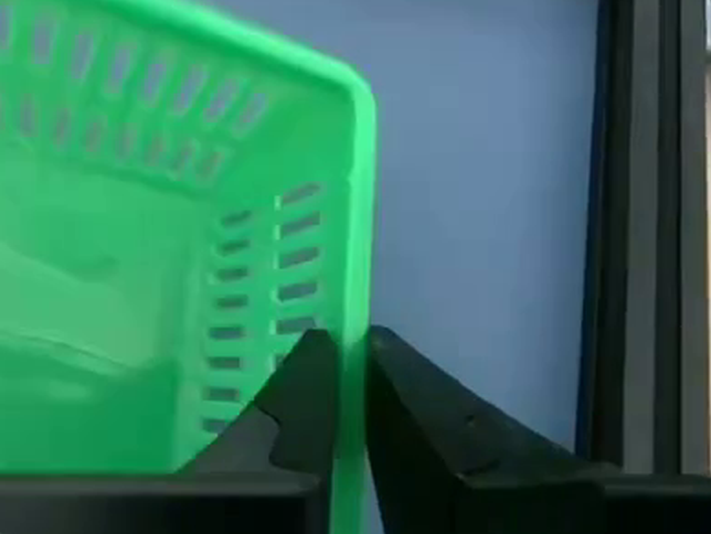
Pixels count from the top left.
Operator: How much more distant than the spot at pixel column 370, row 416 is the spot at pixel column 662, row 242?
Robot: 77 mm.
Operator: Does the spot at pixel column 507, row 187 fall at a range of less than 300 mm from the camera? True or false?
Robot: True.
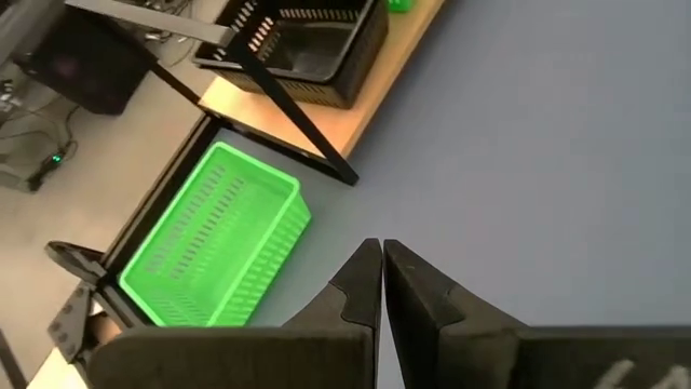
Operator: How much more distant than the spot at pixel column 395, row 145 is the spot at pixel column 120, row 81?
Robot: 1943 mm.
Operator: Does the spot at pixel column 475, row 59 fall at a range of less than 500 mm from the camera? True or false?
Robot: True.
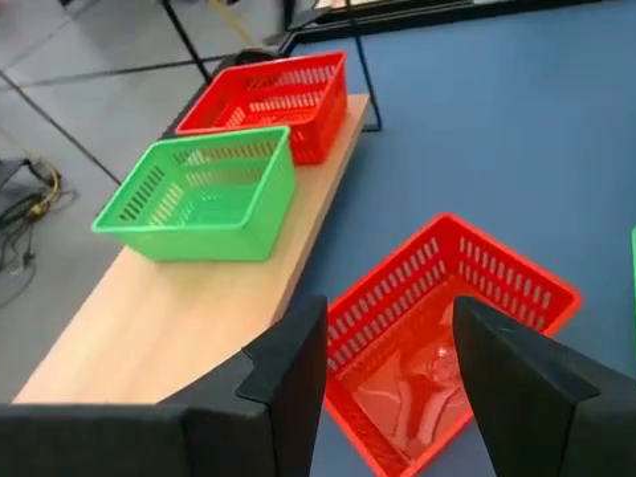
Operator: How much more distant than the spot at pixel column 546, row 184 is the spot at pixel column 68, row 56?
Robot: 4086 mm.
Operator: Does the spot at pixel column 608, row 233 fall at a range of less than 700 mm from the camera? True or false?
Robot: True.
